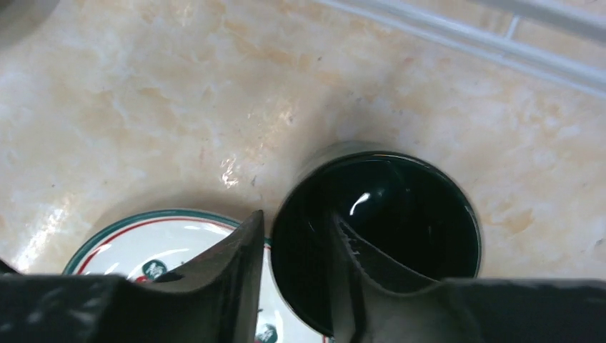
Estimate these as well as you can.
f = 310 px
Question: Is the dish rack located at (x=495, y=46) found on the right side of the jaws from the camera's view?
[a] Yes [b] No
Answer: a

Question: Would the hand remain short of the dish rack following a 2.9 inches forward move along its axis?
[a] No [b] Yes
Answer: b

